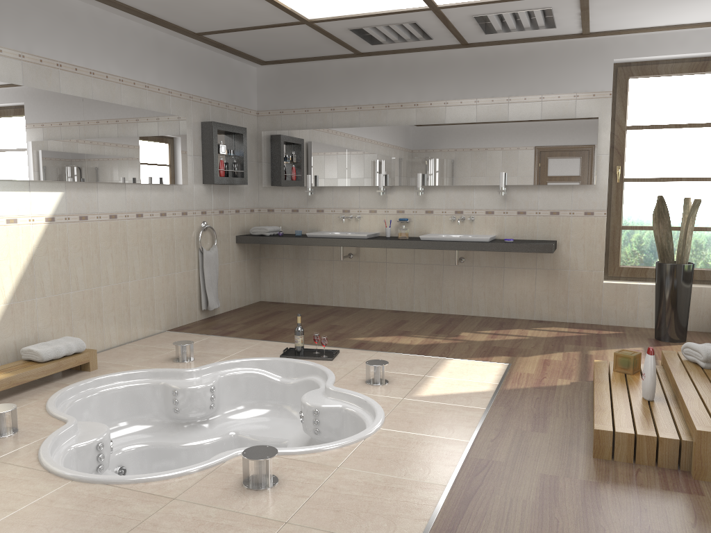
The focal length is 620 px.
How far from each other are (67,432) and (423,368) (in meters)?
2.28

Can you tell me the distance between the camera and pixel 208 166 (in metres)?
5.88

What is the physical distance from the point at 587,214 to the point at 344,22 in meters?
2.79

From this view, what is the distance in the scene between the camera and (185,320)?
575cm

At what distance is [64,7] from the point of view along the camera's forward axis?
4.32 meters

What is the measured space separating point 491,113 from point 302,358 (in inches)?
121

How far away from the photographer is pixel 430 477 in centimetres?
264

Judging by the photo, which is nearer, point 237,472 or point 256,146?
point 237,472

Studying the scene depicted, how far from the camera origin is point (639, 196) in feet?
18.7

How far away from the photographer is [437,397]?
3.69 meters

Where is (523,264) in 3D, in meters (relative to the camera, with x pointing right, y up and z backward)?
(1.62, 0.02, -5.96)

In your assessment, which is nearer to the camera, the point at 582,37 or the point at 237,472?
the point at 237,472

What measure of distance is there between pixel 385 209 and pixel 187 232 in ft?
6.62

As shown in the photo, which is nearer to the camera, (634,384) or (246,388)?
(634,384)

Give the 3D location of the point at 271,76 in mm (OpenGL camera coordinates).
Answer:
(-920, 2072, -6718)

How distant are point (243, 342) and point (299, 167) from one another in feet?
7.59

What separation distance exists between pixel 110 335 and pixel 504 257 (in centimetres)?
364

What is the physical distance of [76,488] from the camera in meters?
2.54

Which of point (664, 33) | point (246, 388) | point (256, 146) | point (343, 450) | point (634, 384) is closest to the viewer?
point (343, 450)

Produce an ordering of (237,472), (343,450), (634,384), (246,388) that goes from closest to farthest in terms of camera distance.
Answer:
1. (237,472)
2. (343,450)
3. (634,384)
4. (246,388)

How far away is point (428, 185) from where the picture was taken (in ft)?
20.1

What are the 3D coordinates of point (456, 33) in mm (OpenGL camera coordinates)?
(871, 2008, -5308)

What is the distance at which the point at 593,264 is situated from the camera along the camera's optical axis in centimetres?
574
